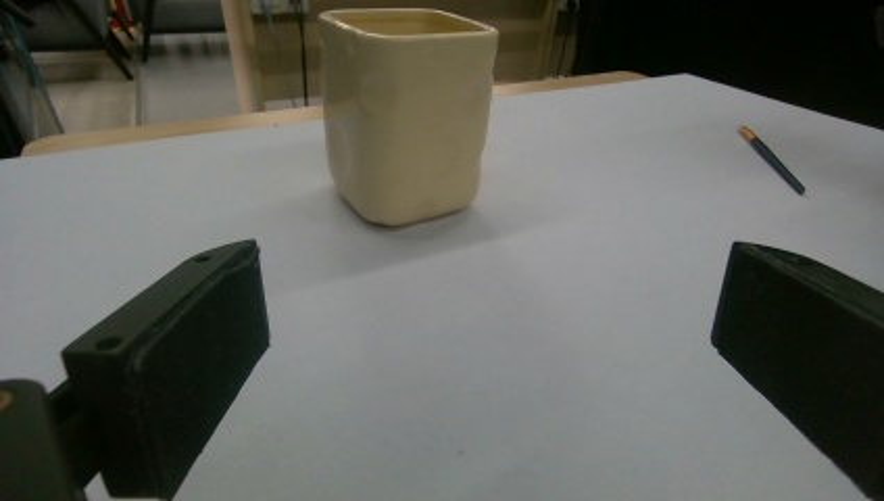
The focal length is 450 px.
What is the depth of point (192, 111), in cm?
235.5
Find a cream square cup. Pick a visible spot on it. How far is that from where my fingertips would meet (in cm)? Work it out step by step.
Where the fingertips would meet: at (482, 258), depth ~ 11.2 cm
Cream square cup: at (407, 57), depth ~ 22.0 cm
Forward = object depth - fingertip depth = 22.0 - 11.2 = 10.8 cm
Right of the fingertips ~ -2.7 cm
Down from the fingertips ~ -9.6 cm
Straight-line distance = sqrt(forward**2 + right**2 + down**2) = sqrt(10.8**2 + (-2.7)**2 + (-9.6)**2) = 14.7 cm
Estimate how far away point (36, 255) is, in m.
0.242
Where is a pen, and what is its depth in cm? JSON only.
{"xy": [747, 132], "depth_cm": 46.0}
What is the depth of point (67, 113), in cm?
226.4
